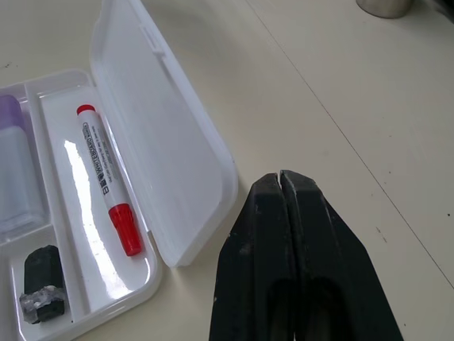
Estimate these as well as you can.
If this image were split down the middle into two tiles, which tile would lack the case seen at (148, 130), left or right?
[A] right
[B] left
A
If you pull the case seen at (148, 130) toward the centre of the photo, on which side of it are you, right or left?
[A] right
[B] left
A
